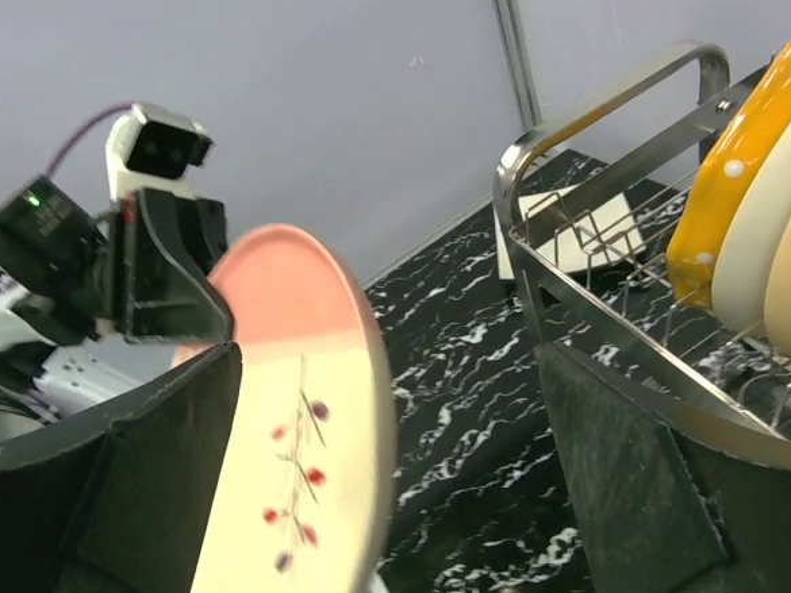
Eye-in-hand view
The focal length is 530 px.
the white plate at 747,255 forward offset from the gripper tips along the gripper's axis = 2.5 inches
the white plate at 747,255 horizontal offset from tool tip = 5.7 inches to the right
the cream plate at 299,520 left/right of gripper = left
